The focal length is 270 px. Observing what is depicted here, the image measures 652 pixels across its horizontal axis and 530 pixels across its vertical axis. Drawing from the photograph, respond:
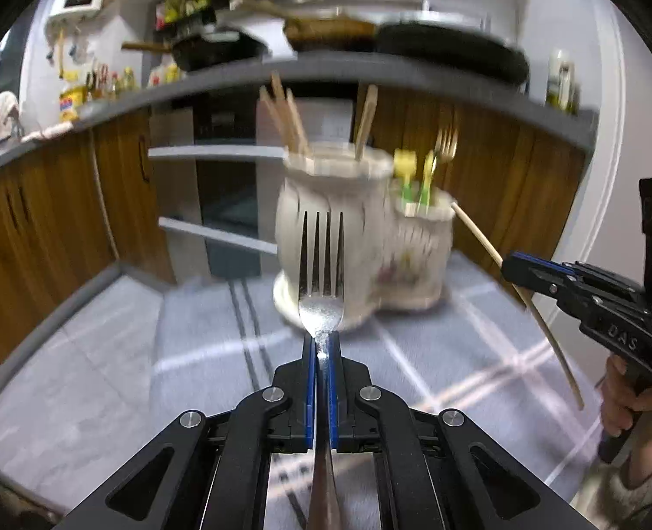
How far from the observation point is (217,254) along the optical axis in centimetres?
70.6

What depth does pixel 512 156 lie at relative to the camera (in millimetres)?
345

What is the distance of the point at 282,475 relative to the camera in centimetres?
13.1

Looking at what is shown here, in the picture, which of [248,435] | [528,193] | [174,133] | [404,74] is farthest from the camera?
[174,133]

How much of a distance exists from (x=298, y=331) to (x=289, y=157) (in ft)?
0.501

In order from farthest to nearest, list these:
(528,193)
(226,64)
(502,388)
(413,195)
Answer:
(226,64) > (528,193) > (413,195) > (502,388)

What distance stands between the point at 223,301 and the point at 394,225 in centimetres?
18.4

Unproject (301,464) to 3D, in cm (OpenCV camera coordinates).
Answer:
(-1.6, 13.0, 14.0)

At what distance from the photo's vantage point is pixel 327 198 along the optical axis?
17.2 cm

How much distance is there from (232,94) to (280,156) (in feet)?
0.667

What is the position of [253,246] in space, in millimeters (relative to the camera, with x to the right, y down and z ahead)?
(-166, -42, 595)

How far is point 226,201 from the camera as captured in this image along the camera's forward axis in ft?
1.987

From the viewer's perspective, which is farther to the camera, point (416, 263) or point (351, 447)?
point (416, 263)

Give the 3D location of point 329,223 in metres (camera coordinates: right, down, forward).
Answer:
(0.002, -0.027, 0.175)

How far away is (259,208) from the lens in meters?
0.582

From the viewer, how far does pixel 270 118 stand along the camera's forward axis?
466 mm

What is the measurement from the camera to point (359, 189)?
0.560 feet

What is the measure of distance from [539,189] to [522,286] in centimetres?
36.1

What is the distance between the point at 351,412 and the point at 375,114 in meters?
0.455

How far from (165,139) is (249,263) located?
1.394 feet

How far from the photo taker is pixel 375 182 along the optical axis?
0.564 ft

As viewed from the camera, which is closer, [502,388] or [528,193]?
[502,388]

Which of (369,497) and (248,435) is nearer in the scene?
(248,435)
